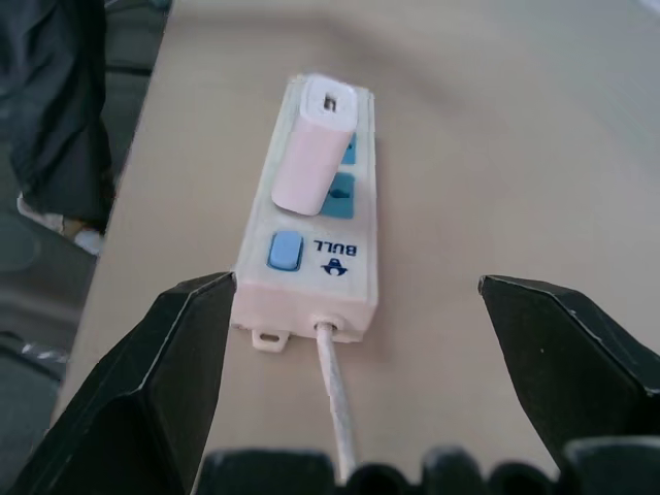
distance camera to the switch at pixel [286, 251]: 0.17 m.
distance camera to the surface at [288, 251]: 0.17 m.
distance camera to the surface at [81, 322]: 0.18 m.
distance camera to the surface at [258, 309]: 0.17 m.
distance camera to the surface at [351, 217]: 0.19 m.
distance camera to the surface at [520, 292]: 0.08 m.
